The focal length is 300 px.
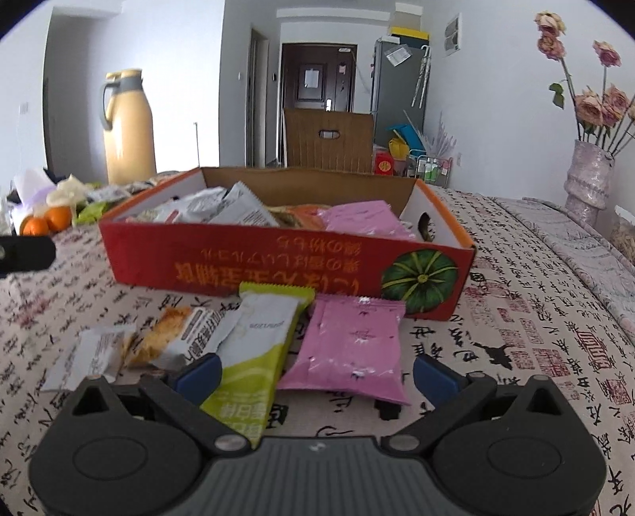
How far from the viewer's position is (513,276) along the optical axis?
0.314 meters

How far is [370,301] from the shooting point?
0.723ft

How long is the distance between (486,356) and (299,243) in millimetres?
168

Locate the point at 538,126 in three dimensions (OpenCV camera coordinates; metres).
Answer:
(0.862, -0.629, 0.785)

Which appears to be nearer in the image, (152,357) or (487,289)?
(152,357)

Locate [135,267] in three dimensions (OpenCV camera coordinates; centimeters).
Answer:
(-17.2, -1.8, 23.8)

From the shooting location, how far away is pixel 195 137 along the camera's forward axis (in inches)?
96.31

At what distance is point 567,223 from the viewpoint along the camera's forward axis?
19.79 inches

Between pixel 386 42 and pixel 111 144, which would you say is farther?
pixel 386 42

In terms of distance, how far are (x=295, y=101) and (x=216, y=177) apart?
4616mm

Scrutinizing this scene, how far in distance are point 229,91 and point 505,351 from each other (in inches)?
125.58

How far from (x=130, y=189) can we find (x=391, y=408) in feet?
2.137

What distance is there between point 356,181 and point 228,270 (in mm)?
248

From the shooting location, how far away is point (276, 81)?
3773mm

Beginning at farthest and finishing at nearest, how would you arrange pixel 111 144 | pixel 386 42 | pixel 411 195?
pixel 386 42, pixel 111 144, pixel 411 195

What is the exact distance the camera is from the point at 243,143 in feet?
10.350

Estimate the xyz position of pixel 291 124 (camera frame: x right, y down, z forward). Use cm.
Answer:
(-11.3, -67.5, 109.1)

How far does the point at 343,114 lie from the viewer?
1.128m

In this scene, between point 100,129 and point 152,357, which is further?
point 100,129

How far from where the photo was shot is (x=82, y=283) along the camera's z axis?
0.250m

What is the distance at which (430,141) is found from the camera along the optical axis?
235.6 cm

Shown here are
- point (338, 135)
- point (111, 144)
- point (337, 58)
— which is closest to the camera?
point (111, 144)

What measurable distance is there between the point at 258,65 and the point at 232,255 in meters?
4.242
